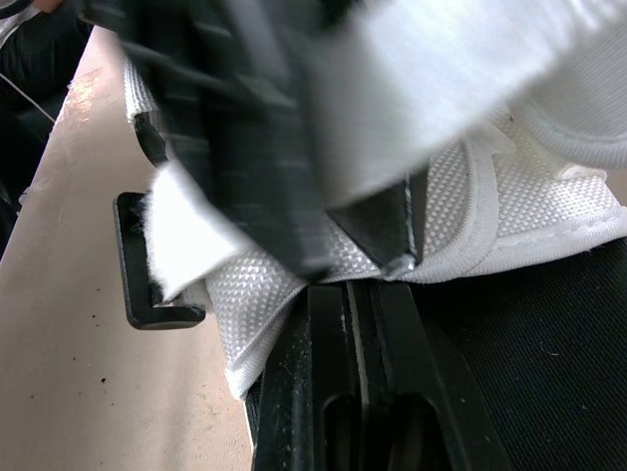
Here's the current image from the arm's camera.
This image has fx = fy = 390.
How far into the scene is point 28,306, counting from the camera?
0.164 m

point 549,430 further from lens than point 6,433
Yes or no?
no

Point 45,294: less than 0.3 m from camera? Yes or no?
yes

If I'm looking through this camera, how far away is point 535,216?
0.083 m

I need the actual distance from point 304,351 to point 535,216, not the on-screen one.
0.057 m

